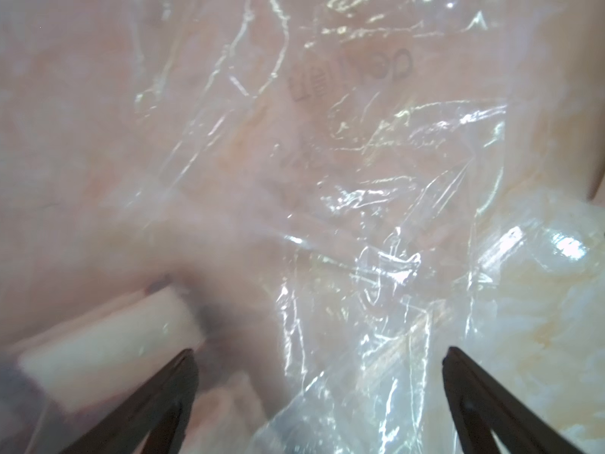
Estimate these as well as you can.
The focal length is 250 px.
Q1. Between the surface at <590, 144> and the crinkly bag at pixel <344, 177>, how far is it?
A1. 5 inches

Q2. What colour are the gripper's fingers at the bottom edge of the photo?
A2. The gripper's fingers are black.

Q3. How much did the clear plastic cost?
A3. Can't tell from the photo.

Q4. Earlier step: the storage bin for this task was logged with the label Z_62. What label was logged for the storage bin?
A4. The storage bin's label was logged as Z_62.

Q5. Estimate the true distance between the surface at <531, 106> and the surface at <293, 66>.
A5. 4 inches

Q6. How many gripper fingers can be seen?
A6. Two gripper fingers can be seen.

